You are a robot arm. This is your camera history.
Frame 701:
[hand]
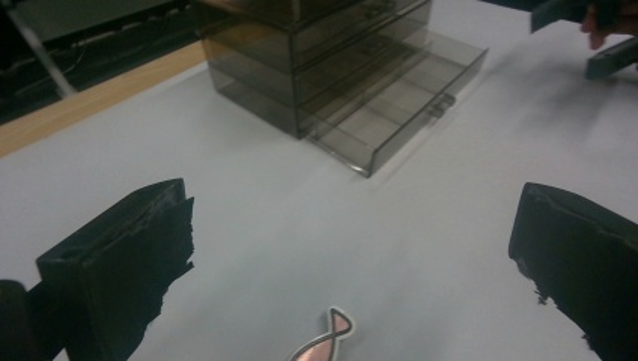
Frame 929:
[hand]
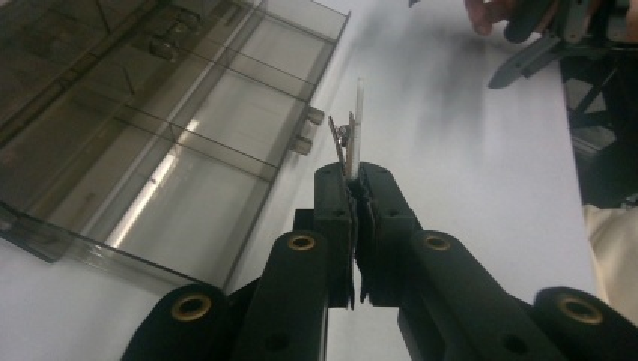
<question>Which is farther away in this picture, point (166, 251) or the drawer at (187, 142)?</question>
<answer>The drawer at (187, 142)</answer>
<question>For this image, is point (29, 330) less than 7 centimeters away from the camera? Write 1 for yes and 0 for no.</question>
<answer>0</answer>
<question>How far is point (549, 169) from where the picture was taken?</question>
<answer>26.4 centimeters</answer>
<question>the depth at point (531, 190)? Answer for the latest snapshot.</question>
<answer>24.7 centimeters</answer>
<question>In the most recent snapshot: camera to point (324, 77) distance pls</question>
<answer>25.4 centimeters</answer>
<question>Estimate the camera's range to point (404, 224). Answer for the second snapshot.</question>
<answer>7.9 centimeters</answer>
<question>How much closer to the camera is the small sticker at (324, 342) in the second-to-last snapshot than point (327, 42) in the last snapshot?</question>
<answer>8.8 centimeters</answer>
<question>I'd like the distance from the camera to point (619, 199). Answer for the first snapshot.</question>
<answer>26.3 centimeters</answer>
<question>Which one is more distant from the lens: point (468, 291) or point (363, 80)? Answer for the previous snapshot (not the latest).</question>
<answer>Point (363, 80)</answer>
